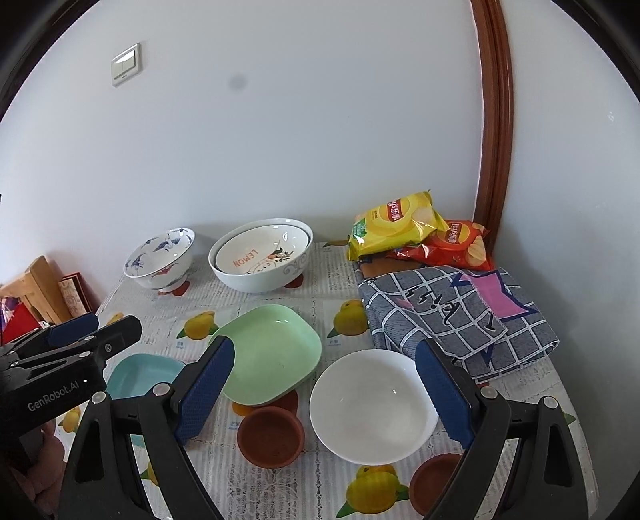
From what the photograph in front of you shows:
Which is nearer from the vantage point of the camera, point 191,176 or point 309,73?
point 309,73

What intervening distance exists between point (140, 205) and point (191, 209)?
0.505 ft

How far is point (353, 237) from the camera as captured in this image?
1.427 ft

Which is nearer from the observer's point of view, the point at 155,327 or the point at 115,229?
the point at 155,327

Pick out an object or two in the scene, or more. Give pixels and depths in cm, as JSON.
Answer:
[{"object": "green plate", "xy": [272, 352], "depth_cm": 32.2}, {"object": "white bowl", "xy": [372, 404], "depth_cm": 24.9}, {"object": "brown saucer", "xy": [270, 438], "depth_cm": 21.5}, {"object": "checked cloth", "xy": [452, 320], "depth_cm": 30.0}]

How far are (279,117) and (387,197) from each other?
28.7 centimetres

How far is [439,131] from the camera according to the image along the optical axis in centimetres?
43.1

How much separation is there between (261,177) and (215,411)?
1.425ft

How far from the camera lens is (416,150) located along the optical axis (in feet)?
1.50

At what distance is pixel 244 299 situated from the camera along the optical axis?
413mm

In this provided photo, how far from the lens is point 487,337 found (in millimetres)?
264

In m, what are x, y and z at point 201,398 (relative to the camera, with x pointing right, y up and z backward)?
(-0.044, -0.044, -0.071)

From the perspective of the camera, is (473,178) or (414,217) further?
(473,178)

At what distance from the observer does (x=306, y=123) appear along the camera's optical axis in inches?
16.50

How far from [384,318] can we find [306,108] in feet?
1.33

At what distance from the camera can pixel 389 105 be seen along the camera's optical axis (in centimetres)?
40.0

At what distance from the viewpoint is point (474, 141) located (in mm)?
438

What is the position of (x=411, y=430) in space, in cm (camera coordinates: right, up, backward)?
(8.9, -16.1, -20.5)
